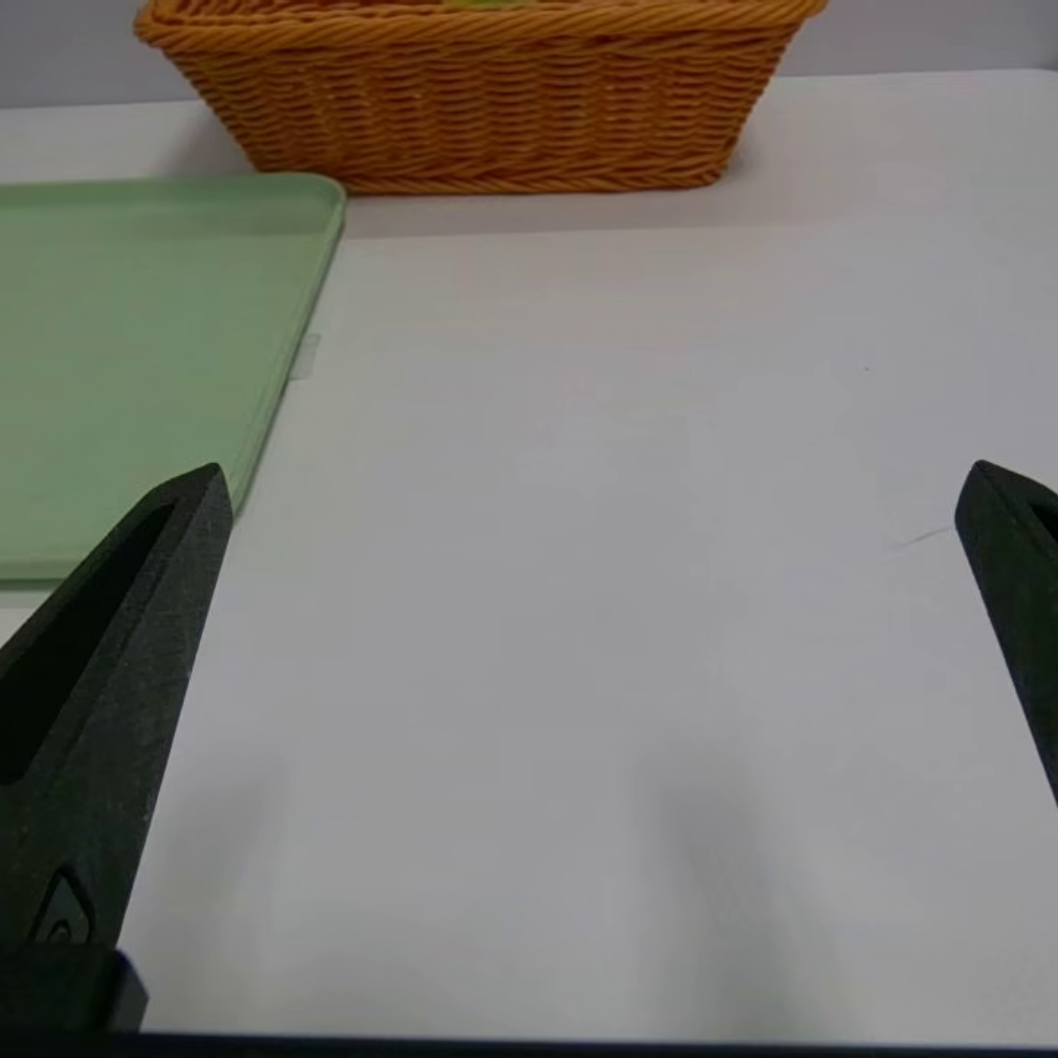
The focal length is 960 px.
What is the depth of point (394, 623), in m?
0.25
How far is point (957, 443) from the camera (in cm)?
29.7
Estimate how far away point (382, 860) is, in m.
0.20
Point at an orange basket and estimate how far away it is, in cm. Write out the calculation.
Pixel: (413, 97)
Opposite edges: (203, 96), (757, 96)
Apparent size = 757 - 203 = 554 px
Physical size ~ 24.2 cm
Depth = focal length * physical size / apparent size = 960 * 24.2 / 554 = 41.9 cm
